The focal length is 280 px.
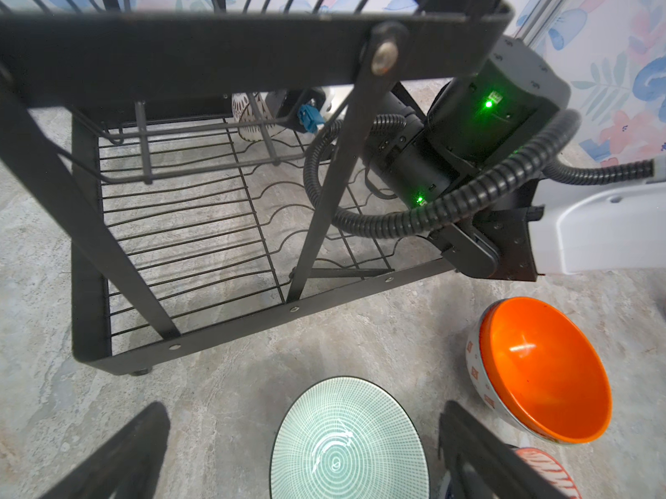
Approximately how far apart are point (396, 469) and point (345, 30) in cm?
26.1

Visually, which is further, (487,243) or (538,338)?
(538,338)

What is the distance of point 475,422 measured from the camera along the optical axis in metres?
0.083

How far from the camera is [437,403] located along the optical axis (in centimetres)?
28.9

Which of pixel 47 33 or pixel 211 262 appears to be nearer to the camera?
pixel 47 33

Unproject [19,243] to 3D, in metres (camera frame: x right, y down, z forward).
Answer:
(-0.314, -0.006, 0.247)

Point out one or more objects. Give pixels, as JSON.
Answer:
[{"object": "black wire dish rack", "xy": [240, 325]}]

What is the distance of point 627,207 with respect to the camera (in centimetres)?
18.7

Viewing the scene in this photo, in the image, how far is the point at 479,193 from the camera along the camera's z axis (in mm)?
121

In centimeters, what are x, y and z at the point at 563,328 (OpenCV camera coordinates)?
(22.0, 7.2, 29.5)

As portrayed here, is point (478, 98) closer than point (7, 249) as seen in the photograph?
Yes

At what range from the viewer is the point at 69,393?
206 mm

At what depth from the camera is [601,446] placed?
315 millimetres

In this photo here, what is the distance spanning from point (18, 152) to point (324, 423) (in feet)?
0.804

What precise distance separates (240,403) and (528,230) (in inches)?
10.44

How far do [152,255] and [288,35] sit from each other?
0.936 feet

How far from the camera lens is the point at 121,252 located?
0.106 metres

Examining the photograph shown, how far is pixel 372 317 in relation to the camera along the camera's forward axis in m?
0.314
